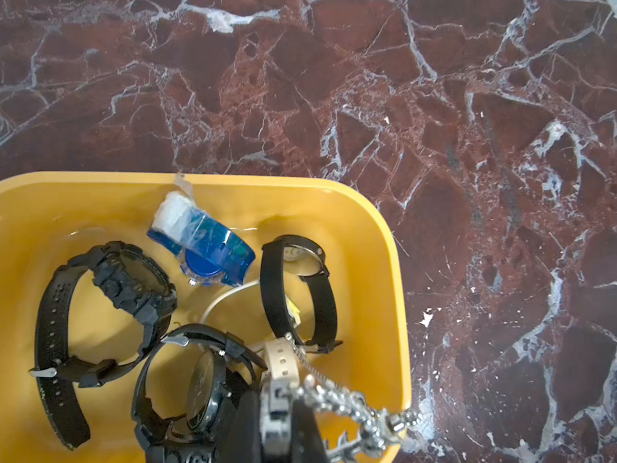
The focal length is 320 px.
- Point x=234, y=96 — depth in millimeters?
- about 263 mm
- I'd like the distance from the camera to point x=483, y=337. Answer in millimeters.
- about 282 mm
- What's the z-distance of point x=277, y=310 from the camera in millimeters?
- about 203 mm
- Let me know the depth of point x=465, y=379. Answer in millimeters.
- about 271 mm
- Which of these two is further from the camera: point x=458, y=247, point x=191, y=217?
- point x=458, y=247
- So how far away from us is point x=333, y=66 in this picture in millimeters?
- about 293 mm
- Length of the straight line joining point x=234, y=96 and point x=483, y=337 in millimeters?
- about 283 mm
